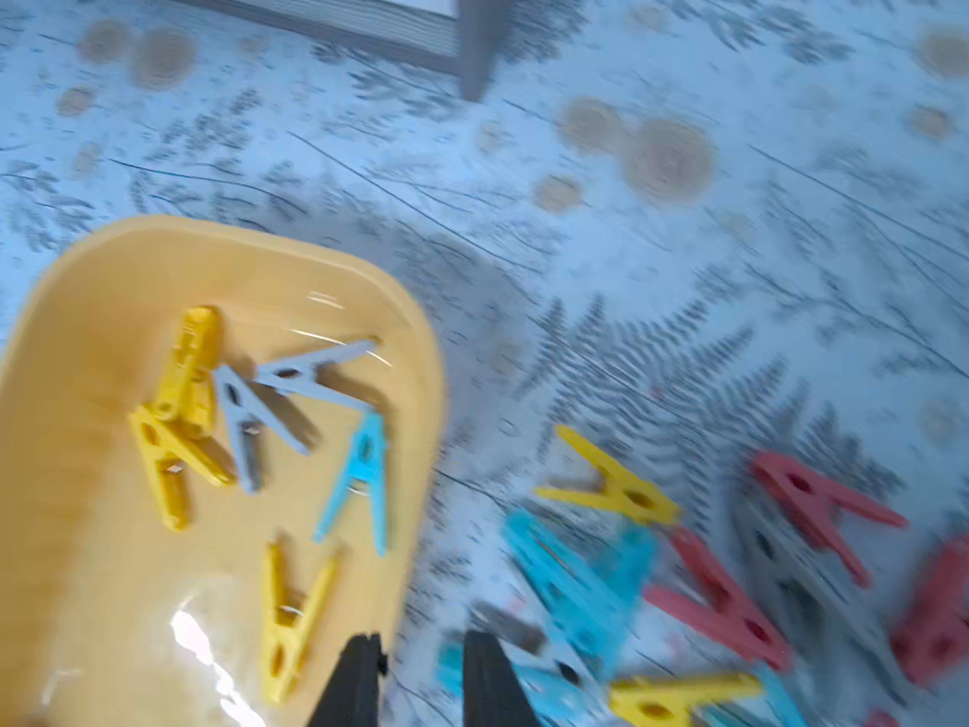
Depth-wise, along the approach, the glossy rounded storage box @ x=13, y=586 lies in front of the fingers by 9 cm.
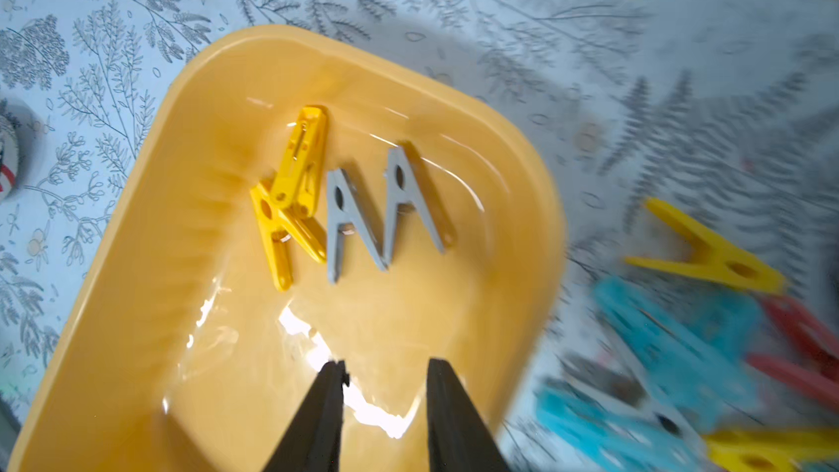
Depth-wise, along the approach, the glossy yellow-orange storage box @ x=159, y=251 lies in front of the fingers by 7 cm.
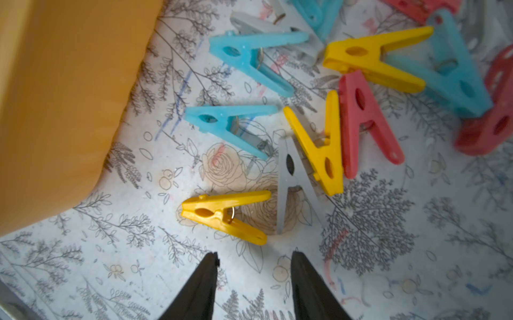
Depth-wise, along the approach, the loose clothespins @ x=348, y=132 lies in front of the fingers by 3 cm.
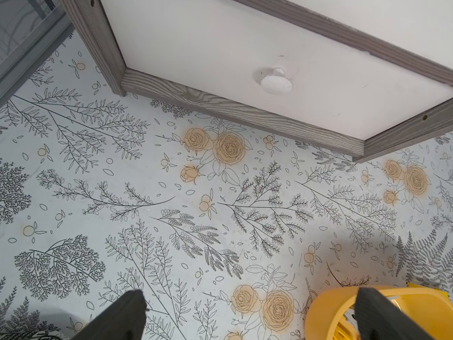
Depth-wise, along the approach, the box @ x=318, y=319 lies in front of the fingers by 8 cm.
